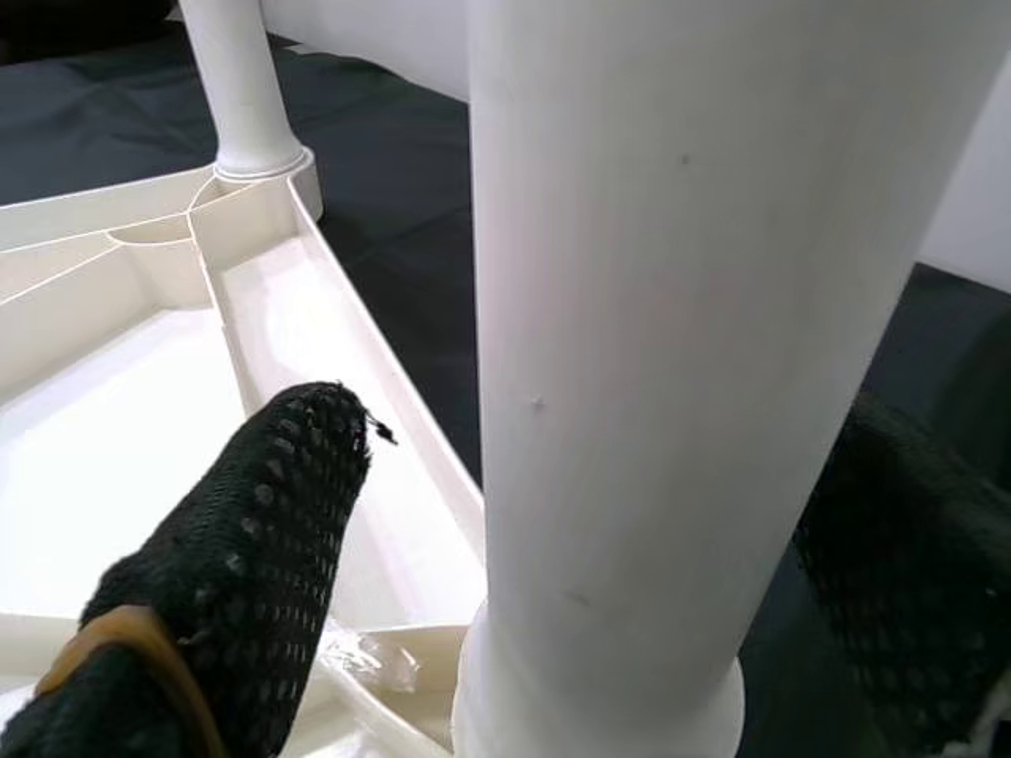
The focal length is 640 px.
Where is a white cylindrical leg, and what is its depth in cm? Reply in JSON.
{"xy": [258, 146], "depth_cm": 31.2}
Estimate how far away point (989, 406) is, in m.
0.25
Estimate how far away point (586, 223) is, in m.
0.05
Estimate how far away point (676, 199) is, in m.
0.04
